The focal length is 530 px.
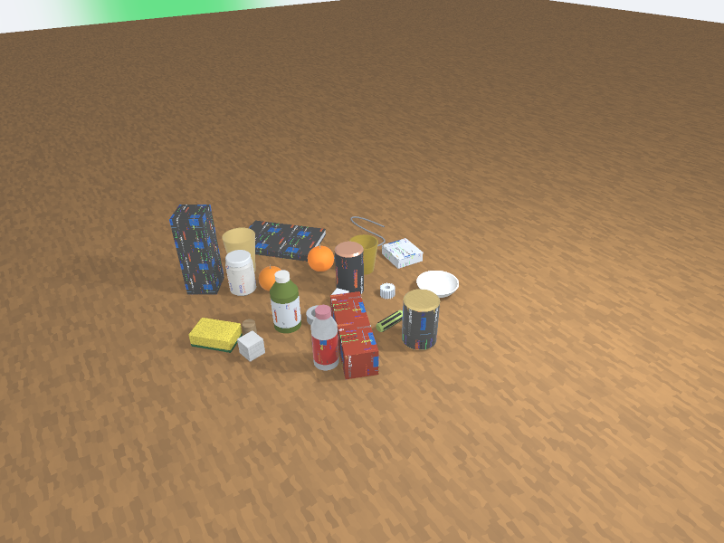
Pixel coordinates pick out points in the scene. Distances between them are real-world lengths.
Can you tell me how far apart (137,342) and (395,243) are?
668 mm

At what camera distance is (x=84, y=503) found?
815mm

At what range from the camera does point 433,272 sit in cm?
128.8

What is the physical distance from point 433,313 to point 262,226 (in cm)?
65.9

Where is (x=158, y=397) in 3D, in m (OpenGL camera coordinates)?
(-0.383, -0.238, -0.993)

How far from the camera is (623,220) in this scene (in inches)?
60.85

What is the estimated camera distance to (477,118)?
233.2cm

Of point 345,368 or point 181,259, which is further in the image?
point 181,259

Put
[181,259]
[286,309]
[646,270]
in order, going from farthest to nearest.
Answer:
[646,270] → [181,259] → [286,309]

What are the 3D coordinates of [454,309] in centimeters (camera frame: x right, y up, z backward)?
(21.2, -8.8, -120.4)

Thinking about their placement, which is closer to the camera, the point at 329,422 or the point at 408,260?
the point at 329,422

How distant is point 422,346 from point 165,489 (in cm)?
53.6

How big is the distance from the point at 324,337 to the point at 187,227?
1.361 ft

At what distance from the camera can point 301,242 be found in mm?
1424

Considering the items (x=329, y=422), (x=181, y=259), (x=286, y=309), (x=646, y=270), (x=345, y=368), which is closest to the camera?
(x=329, y=422)

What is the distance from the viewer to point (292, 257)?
1384 mm

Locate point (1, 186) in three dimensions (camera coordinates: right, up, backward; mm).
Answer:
(-1223, 287, -1785)

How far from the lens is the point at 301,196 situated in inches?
66.82

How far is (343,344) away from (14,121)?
2.183m

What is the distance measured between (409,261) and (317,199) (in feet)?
1.535

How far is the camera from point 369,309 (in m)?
1.210

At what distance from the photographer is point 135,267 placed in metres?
1.365

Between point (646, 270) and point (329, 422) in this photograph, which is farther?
point (646, 270)
